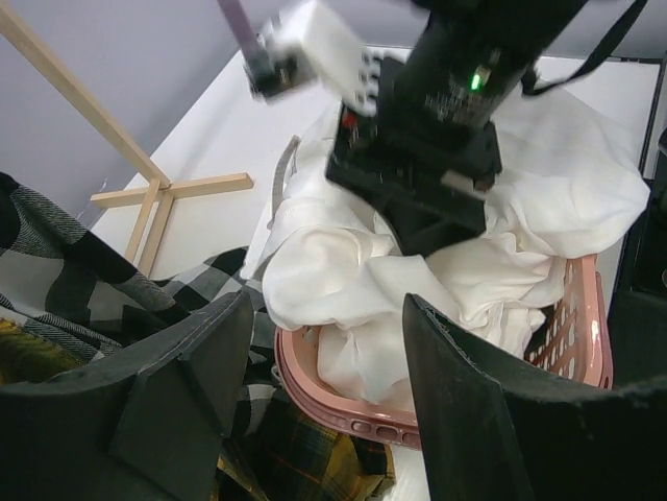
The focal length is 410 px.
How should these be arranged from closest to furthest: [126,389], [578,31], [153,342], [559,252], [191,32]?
1. [126,389]
2. [153,342]
3. [559,252]
4. [578,31]
5. [191,32]

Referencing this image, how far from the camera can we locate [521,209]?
270 millimetres

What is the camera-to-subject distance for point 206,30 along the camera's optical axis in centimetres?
78.9

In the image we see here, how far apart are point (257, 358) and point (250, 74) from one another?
0.24 meters

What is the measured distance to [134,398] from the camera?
6.7cm

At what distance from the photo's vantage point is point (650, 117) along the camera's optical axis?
49.5 centimetres

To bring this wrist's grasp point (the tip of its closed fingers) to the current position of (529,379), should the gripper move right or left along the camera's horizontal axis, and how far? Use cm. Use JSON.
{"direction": "right", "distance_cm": 3.9}

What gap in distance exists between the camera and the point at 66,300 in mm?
213

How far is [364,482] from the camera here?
1.088 ft

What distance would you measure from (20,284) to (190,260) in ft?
1.24

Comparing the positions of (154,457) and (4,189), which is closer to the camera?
(154,457)

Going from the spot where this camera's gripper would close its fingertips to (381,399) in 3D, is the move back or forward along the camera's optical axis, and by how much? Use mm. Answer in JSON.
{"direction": "forward", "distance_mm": 81}

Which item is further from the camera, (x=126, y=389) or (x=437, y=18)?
(x=437, y=18)

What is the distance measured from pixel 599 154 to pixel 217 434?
300 mm

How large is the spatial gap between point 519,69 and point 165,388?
198mm

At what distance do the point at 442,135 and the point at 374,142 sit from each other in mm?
37

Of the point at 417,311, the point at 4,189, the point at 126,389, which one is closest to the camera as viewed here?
the point at 126,389

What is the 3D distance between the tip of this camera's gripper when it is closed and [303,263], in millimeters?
139

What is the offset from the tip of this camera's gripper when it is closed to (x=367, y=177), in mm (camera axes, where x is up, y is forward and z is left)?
(58, 75, -21)

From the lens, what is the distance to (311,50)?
20.0 cm

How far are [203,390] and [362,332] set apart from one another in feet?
0.55

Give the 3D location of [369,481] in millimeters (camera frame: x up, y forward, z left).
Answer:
(-186, 333, -26)

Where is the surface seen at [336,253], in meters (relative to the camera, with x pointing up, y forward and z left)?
(0.001, 0.290, 0.001)

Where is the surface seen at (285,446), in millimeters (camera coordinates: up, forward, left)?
(-173, 367, 48)

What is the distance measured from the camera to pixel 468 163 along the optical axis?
0.753 feet

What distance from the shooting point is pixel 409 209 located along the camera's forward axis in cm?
25.4

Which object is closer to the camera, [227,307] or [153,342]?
[153,342]
